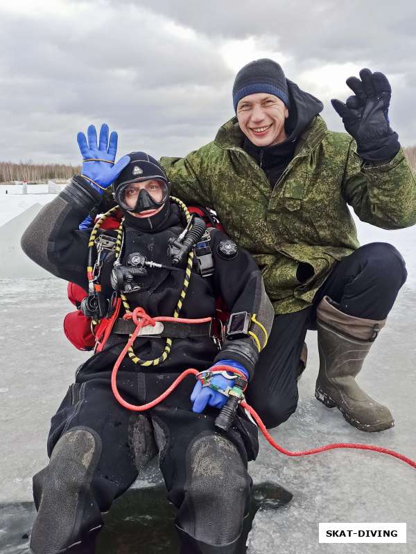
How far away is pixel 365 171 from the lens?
198cm

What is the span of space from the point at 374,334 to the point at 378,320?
0.07 metres

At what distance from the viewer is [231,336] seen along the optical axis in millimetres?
1851

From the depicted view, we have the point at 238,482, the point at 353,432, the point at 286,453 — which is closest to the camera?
the point at 238,482

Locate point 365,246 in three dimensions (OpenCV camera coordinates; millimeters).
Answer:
(776, -149, 2311)

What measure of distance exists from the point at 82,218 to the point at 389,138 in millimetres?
1334

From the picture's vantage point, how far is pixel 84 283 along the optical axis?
208cm

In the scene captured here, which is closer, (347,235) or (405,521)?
(405,521)

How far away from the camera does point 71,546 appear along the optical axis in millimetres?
1374

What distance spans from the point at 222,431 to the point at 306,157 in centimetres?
131

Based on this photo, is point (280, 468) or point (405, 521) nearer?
point (405, 521)

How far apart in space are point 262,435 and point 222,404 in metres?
0.52

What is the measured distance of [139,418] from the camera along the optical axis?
5.72 ft

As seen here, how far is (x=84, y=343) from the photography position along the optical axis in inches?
88.0

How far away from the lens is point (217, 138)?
2.40 meters

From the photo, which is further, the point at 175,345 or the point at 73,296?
the point at 73,296

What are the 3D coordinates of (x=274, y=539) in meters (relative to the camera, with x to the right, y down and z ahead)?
(0.21, 0.82, 1.46)

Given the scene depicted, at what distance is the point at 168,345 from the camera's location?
1853 millimetres

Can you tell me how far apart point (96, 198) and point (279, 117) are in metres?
0.95

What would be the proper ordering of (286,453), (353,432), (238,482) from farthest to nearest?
(353,432), (286,453), (238,482)

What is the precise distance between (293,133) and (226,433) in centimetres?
142

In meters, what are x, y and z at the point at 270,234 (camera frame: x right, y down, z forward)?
(0.31, -0.21, 2.30)

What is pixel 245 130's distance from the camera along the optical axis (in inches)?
89.3
